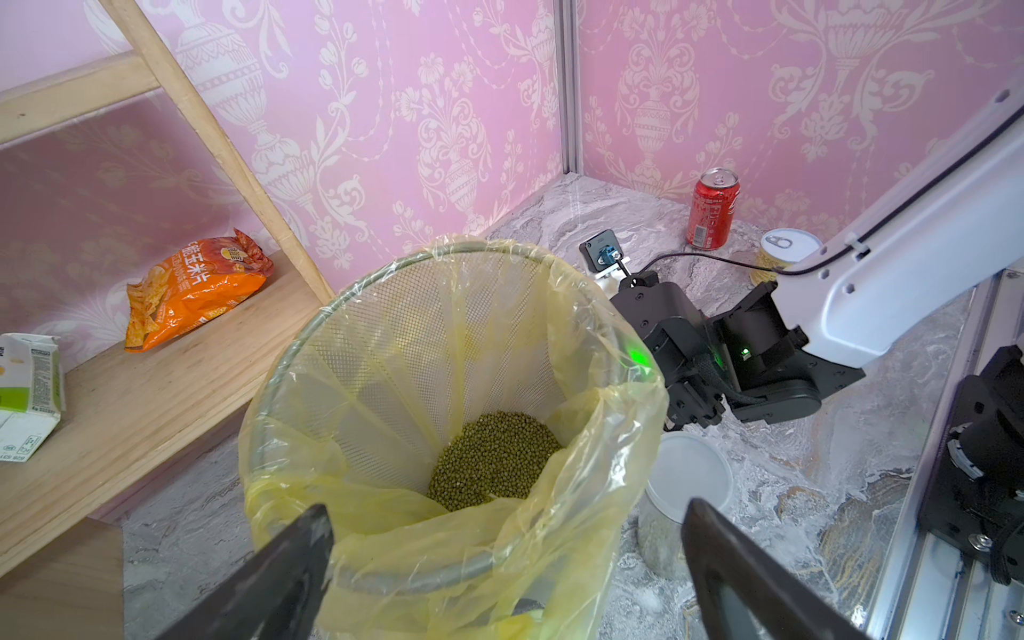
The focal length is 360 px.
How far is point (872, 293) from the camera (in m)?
0.214
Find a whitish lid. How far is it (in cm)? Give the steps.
Pixel: (691, 472)
Opposite edges: (679, 522), (705, 438)
Apparent size = sqrt((705 - 679)**2 + (522 - 438)**2) = 88 px
Real size ~ 5.7 cm
Distance = focal length * real size / apparent size = 360 * 5.7 / 88 = 23.3 cm
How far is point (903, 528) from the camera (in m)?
0.342
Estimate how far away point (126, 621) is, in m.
0.418
